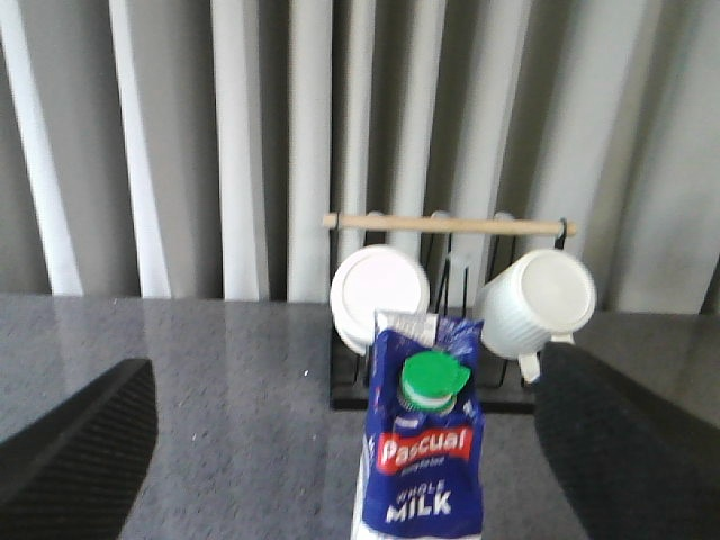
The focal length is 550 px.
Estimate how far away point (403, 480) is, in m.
0.289
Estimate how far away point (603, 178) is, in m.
0.678
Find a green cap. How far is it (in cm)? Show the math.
Location: (433, 376)
Edge pixels: (410, 405), (449, 354)
Size in pixels = √((449 - 410)² + (405 - 354)²) = 64 px
Actual size ≈ 3.5 cm
Distance = focal length × actual size / size in pixels = 550 × 3.5 / 64 = 30.1 cm
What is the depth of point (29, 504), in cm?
6.5
